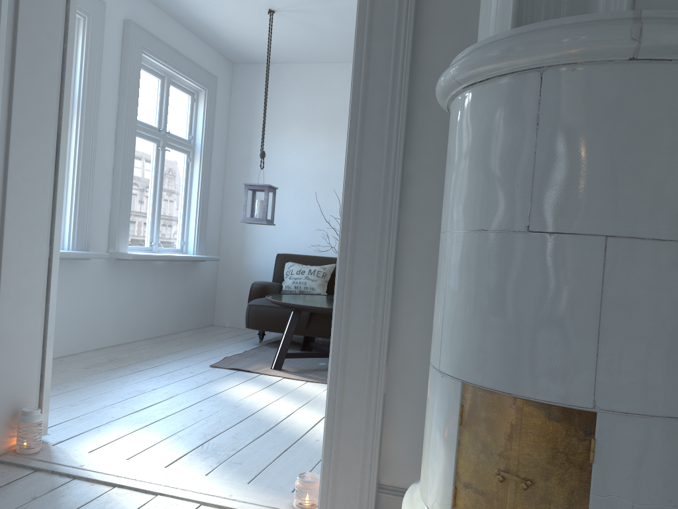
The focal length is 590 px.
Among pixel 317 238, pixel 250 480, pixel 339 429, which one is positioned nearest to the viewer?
pixel 339 429

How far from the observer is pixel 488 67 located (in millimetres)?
1182

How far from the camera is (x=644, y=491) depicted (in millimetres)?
1046

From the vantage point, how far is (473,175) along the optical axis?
4.08 feet

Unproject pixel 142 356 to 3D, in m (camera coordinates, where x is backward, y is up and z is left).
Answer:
(-4.38, -0.68, 1.46)

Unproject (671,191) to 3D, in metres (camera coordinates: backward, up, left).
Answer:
(-1.04, 0.13, -0.59)

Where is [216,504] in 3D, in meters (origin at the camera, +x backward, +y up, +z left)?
(-1.96, -0.80, 0.41)

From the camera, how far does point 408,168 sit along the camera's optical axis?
179 centimetres

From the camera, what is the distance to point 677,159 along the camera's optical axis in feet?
3.39

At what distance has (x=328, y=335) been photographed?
4.97 metres

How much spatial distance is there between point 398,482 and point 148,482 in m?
0.92

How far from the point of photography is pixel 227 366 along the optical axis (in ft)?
13.8

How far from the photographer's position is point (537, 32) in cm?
111

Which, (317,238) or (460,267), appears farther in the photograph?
(317,238)

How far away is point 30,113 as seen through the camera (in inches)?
88.4

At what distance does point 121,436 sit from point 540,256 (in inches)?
84.2

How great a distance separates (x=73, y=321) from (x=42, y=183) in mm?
2164

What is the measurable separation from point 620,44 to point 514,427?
72cm

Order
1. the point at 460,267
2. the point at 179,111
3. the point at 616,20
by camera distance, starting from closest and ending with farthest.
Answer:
the point at 616,20 → the point at 460,267 → the point at 179,111

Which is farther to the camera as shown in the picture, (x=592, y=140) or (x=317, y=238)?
(x=317, y=238)

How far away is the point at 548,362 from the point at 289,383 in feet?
9.61

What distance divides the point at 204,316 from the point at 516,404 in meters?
5.30

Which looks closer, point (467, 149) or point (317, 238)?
point (467, 149)
